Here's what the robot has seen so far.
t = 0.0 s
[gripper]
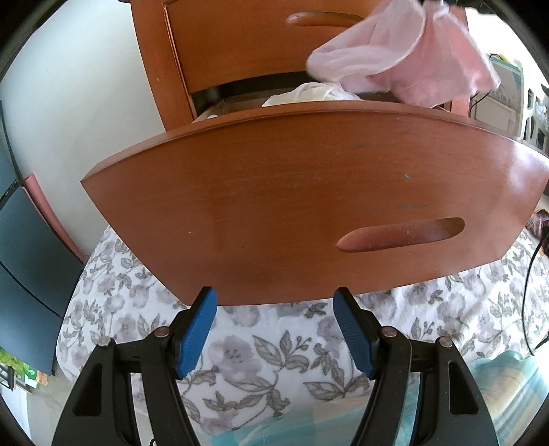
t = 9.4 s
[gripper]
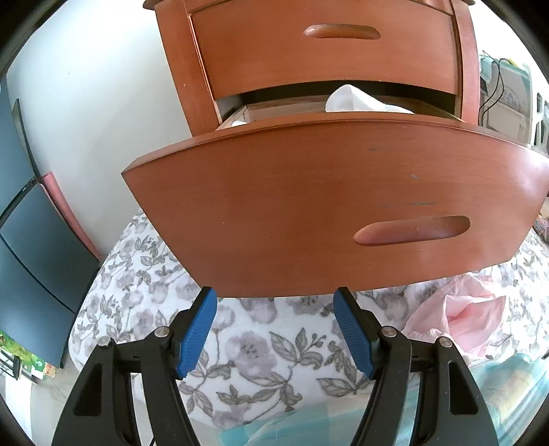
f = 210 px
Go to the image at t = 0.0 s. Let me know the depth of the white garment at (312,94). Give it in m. 0.150 m
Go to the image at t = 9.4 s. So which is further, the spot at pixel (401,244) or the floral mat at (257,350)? The floral mat at (257,350)
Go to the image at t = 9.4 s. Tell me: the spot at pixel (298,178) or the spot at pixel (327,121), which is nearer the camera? The spot at pixel (327,121)
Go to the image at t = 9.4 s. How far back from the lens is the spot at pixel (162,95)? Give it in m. 0.531 m
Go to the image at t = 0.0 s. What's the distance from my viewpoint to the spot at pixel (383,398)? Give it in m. 0.041 m
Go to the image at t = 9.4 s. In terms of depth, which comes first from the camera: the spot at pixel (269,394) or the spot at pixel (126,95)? The spot at pixel (269,394)
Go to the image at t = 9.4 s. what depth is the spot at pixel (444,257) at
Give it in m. 0.136 m
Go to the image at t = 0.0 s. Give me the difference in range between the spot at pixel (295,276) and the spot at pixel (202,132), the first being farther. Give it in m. 0.070 m
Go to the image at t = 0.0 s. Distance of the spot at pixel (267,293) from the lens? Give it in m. 0.159 m
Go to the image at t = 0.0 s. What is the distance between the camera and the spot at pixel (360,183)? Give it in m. 0.087 m
